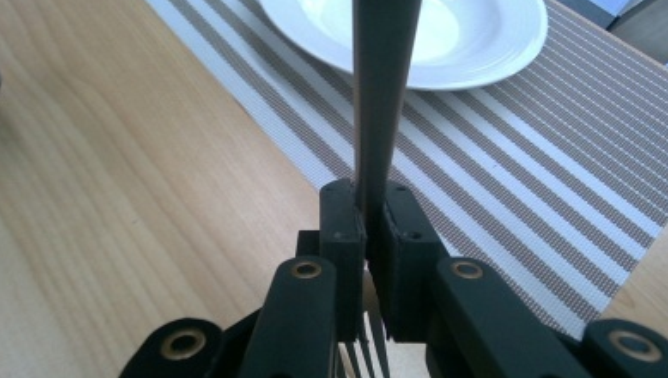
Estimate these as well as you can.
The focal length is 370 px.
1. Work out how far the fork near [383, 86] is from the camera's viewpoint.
Looks like 5.7 centimeters.
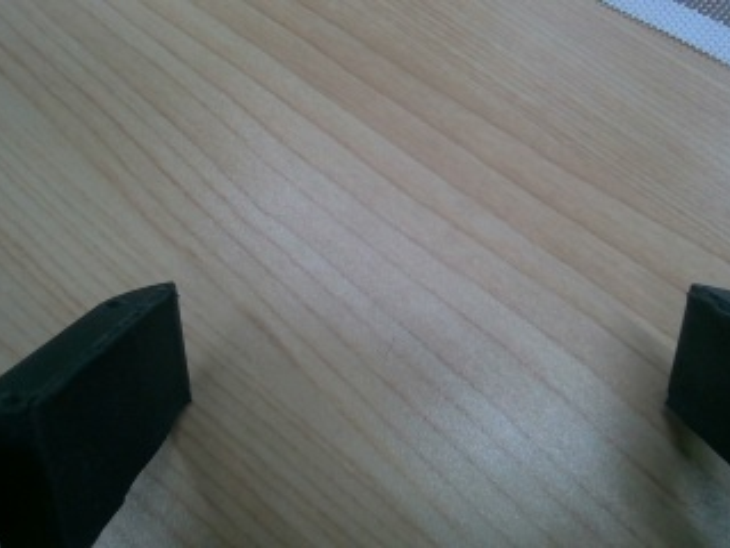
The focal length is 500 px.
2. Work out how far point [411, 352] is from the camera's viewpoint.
Looks like 10.2 centimeters.
